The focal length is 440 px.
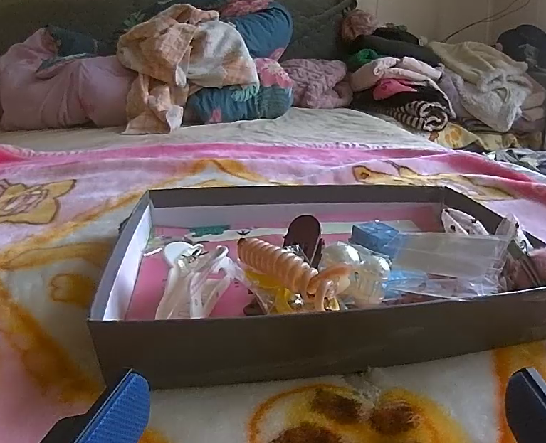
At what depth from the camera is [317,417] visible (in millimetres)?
180

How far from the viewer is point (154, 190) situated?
39.9 cm

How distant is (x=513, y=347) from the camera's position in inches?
8.96

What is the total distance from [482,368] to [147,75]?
118.9cm

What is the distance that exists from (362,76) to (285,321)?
5.626 feet

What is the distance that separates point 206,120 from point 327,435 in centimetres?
114.2

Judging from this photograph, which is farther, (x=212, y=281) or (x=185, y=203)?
(x=185, y=203)

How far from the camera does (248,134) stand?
104.1 centimetres

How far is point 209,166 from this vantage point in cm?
61.9

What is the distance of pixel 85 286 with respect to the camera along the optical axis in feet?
0.953

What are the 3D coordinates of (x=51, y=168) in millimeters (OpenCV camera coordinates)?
(-332, -84, 595)

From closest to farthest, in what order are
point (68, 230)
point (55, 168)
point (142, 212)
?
point (142, 212), point (68, 230), point (55, 168)

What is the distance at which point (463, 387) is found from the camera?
0.650 ft

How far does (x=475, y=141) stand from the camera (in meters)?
1.629

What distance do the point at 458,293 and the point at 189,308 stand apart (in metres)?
0.157

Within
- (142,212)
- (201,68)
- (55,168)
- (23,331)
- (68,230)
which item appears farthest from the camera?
(201,68)

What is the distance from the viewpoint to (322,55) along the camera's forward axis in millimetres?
2015

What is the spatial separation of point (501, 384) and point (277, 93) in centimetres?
119.3

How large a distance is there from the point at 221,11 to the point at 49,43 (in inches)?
34.54

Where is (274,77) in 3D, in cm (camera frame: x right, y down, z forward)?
(-0.2, -43.3, 126.8)

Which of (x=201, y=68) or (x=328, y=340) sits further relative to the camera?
(x=201, y=68)

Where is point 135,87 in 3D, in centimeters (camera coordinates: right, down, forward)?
(-39.5, -38.1, 116.7)
